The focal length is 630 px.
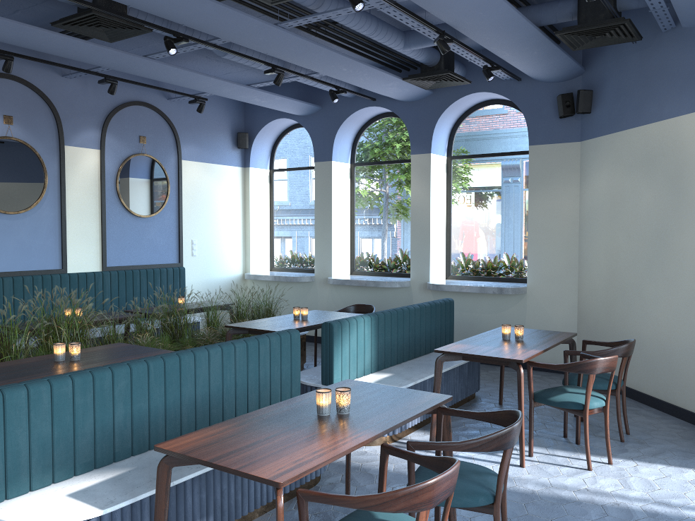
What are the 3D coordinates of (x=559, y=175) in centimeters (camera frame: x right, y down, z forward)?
(246, -99, 724)

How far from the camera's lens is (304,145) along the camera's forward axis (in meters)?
9.97

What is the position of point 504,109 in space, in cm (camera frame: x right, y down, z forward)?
(203, -196, 809)

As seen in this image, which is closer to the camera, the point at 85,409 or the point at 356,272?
the point at 85,409

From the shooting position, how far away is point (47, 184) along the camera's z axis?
7339mm

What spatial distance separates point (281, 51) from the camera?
6027mm

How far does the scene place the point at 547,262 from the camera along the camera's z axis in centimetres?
736

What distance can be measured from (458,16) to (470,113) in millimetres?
3396

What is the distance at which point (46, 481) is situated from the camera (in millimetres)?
2941

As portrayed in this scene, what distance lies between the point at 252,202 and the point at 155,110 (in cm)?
216

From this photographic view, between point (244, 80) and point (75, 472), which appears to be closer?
point (75, 472)

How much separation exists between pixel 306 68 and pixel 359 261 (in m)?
3.02

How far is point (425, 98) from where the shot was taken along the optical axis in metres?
8.18

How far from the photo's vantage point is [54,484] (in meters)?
2.97

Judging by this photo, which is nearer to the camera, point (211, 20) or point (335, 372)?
point (335, 372)

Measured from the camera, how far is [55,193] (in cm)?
743

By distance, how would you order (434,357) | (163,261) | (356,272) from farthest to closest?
(356,272) > (163,261) > (434,357)

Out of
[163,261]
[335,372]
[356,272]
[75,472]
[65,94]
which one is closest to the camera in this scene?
[75,472]

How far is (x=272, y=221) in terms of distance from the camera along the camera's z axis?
10.4 m

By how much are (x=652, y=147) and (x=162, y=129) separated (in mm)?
6158

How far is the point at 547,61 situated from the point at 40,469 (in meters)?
5.73

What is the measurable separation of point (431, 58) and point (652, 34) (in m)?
2.28

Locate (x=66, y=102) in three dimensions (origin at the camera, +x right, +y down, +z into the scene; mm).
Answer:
(-3355, -1886, 7509)
